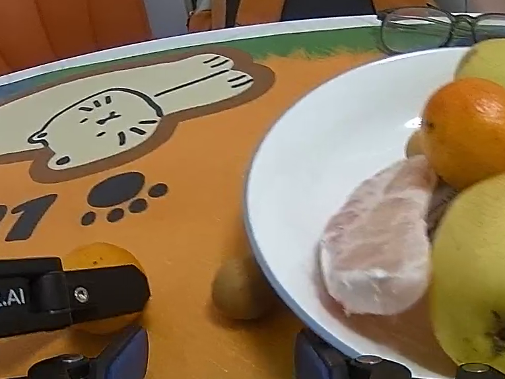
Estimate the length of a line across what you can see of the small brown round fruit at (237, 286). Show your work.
True size ≈ 2.5 cm
Edges: (223, 263), (256, 318)
Size in pixels = sqrt((256 - 223)^2 + (318 - 263)^2) = 64 px
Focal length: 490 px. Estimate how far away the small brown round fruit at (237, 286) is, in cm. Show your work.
Depth = focal length * true size / size in pixels = 490 * 2.5 / 64 = 19.1 cm
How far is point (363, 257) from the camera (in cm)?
14.5
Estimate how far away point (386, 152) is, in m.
0.233
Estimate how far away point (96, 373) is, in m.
0.102
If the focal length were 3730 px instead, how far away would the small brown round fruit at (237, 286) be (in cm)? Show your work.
Depth = focal length * true size / size in pixels = 3730 * 2.5 / 64 = 145.7 cm
